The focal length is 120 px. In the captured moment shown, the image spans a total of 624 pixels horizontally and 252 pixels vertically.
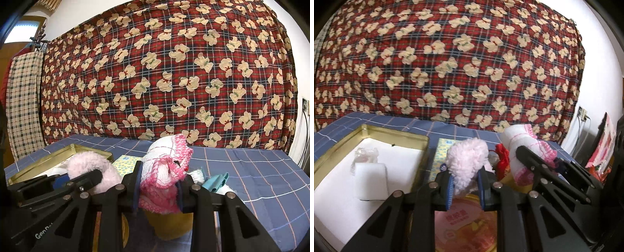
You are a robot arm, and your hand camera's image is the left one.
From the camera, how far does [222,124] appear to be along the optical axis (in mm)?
412

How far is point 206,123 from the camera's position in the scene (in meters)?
0.428

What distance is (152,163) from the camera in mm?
102

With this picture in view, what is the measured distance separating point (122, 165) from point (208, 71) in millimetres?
405

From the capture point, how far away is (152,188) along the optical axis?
0.272ft

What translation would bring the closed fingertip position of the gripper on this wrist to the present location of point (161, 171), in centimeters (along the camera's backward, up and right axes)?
(3.8, 0.7, 0.3)

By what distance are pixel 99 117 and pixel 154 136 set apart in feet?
0.904

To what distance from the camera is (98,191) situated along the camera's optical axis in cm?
11.8

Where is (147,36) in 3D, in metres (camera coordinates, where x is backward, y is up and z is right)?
(-0.366, 0.396, -0.037)

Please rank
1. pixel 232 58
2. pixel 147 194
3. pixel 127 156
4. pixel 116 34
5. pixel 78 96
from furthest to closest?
pixel 78 96 → pixel 116 34 → pixel 232 58 → pixel 127 156 → pixel 147 194

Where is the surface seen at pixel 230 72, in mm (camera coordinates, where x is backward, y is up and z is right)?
(-338, 225, 274)

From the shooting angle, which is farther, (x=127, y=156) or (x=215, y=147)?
(x=215, y=147)

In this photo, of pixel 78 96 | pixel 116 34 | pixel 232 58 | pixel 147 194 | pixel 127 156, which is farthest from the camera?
pixel 78 96

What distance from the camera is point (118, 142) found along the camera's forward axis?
49.0 centimetres

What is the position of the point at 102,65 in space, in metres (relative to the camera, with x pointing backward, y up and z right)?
(-0.424, 0.297, -0.238)

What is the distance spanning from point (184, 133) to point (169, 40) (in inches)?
14.53

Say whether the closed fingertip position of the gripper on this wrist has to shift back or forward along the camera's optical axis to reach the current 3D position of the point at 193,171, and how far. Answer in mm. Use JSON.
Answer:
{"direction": "forward", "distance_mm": 106}

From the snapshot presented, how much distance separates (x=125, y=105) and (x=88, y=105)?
21.1 cm

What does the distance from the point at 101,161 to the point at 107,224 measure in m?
0.093

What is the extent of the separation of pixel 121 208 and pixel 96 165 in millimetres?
74

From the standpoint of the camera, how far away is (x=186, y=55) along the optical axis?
34.9 centimetres

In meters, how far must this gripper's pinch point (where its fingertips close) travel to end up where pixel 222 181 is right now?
0.140

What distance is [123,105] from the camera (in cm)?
46.7

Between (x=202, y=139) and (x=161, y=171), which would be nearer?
(x=161, y=171)

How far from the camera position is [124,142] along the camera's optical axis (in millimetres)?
489

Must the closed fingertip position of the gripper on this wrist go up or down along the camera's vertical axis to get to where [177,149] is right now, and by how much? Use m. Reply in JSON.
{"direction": "up", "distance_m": 0.018}

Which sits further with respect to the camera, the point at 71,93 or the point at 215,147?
the point at 71,93
